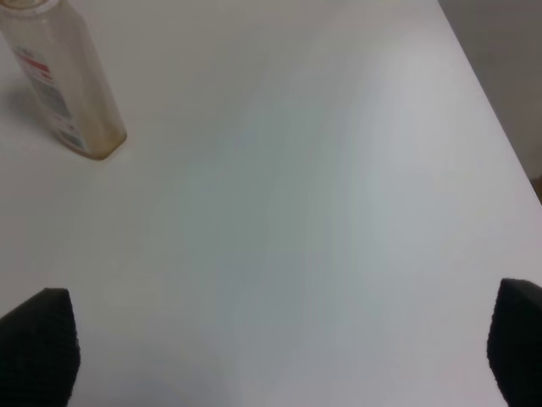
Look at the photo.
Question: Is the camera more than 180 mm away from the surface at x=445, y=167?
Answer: yes

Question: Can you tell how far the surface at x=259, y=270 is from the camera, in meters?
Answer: 0.363 m

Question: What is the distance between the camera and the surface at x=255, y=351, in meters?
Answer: 0.329 m

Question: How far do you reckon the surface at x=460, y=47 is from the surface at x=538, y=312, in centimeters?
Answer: 45.3 cm

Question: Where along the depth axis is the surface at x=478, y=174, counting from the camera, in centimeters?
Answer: 41.0 cm

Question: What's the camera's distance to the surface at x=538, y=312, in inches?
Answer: 4.1 in

